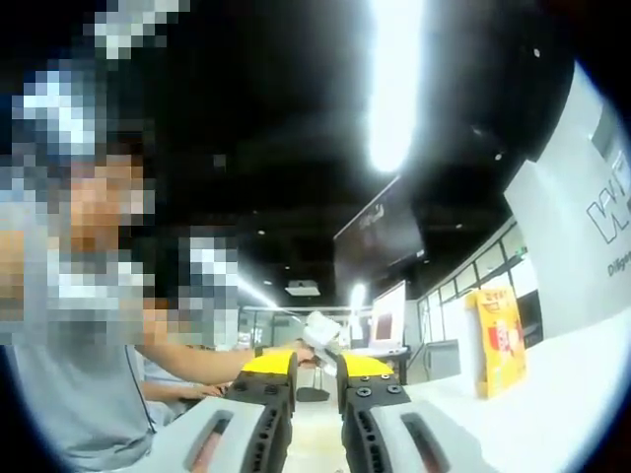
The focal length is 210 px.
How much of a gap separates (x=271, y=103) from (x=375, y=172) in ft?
4.341

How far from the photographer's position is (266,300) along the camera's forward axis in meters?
4.927

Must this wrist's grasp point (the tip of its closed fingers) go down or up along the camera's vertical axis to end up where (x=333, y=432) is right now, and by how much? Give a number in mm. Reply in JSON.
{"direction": "down", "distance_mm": 236}

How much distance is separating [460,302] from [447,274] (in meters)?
4.514

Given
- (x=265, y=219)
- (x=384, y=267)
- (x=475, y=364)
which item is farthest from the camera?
(x=265, y=219)

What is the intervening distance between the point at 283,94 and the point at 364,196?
1525mm

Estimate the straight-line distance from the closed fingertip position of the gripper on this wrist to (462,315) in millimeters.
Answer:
403

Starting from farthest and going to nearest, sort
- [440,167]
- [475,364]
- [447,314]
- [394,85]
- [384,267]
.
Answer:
[447,314] → [440,167] → [394,85] → [384,267] → [475,364]

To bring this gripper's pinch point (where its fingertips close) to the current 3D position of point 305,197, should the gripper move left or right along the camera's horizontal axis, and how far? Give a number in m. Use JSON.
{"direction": "left", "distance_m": 0.190}

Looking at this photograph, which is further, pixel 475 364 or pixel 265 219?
pixel 265 219

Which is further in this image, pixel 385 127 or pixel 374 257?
pixel 385 127

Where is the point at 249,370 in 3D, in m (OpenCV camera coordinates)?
(-0.034, 0.056, 0.086)

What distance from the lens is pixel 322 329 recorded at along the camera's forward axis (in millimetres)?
453

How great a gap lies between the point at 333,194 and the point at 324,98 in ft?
3.941

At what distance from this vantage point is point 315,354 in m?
0.442

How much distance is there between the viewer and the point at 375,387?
0.237ft

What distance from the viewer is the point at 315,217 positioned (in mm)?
2778

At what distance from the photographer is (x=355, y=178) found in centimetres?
222.8

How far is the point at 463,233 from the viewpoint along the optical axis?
290.6 centimetres

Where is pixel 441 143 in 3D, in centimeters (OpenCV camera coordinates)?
(133.2, -122.0, 174.3)

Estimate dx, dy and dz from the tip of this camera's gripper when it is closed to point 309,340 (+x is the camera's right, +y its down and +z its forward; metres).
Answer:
(-0.035, 0.142, 0.320)

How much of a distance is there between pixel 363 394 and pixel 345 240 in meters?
1.025

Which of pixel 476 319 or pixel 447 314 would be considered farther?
pixel 447 314

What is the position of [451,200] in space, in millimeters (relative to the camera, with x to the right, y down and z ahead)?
(1835, -755, 2405)

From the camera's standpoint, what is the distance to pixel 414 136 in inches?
68.25

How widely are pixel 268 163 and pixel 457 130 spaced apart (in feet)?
6.988

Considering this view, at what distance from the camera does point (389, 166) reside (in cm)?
203.5
